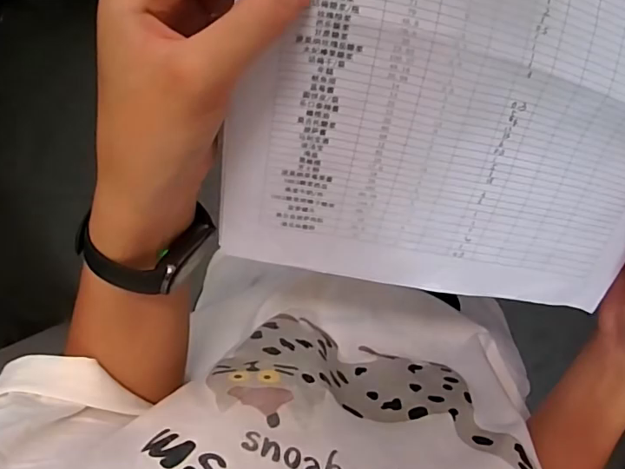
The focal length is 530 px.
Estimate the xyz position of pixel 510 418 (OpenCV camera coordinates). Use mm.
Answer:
(123, 107, 293)

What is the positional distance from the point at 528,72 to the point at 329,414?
0.186 meters

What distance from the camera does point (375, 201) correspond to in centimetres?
22.9

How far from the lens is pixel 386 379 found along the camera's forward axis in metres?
0.321

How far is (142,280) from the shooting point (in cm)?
22.8

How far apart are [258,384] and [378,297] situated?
0.163 meters

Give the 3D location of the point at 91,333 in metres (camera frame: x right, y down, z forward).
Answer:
(-0.120, 0.052, 0.269)

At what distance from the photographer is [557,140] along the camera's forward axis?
0.682 ft

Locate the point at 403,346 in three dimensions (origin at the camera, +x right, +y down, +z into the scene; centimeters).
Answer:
(6.5, 7.8, 36.8)

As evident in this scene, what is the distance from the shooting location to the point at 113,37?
0.542 feet

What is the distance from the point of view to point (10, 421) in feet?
0.724

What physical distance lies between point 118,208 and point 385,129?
0.109m

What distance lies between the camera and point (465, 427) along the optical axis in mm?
282

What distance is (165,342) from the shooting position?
285 mm

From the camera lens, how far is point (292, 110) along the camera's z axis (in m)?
0.205
